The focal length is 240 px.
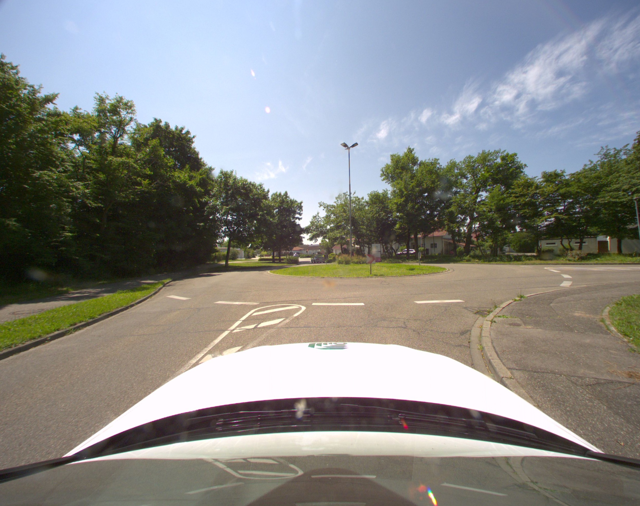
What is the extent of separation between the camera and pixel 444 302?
268 inches

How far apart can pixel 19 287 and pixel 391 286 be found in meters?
15.6

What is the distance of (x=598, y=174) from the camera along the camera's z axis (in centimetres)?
2330

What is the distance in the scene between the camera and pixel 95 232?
51.4 ft

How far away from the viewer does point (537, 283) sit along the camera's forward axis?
9740 mm

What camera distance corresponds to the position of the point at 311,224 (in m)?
40.9

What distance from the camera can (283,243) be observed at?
144 ft

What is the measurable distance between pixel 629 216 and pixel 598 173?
15.8 feet

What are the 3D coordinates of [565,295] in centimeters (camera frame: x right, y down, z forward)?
(669, 120, 664)

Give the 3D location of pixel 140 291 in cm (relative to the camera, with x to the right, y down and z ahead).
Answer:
(-782, 166, 1017)

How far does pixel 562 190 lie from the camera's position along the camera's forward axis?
22.1 metres

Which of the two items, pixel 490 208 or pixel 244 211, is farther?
pixel 490 208

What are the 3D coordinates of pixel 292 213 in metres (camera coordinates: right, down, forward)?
(-5.66, -6.72, 42.38)

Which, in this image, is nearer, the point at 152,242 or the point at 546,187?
the point at 152,242

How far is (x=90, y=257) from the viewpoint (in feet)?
52.0

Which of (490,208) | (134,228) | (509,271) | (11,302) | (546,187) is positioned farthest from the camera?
(490,208)

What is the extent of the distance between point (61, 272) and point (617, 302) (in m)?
21.2

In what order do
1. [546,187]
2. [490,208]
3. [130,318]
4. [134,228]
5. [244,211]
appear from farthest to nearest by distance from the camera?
[490,208]
[546,187]
[244,211]
[134,228]
[130,318]

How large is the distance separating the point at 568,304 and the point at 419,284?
15.6 feet

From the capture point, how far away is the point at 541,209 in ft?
84.3

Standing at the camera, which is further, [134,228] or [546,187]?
[546,187]

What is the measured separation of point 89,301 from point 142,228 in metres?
10.7

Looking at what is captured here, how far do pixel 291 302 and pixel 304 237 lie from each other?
117 feet
